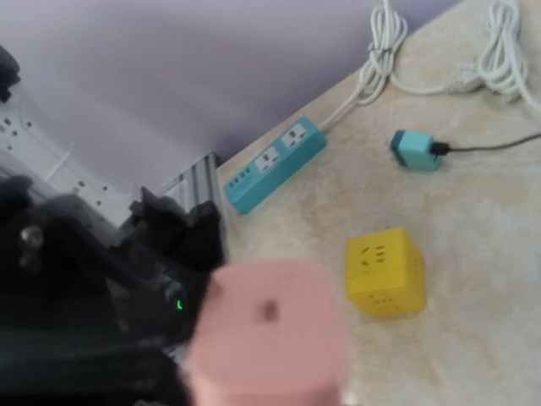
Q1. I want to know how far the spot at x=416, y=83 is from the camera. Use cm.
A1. 54.9 centimetres

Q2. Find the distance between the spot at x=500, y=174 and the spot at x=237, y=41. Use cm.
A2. 41.3 centimetres

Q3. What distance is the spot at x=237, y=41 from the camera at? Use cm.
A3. 62.0 centimetres

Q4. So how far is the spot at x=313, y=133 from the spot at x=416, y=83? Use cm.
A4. 15.5 centimetres

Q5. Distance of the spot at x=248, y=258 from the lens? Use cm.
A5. 56.2 centimetres

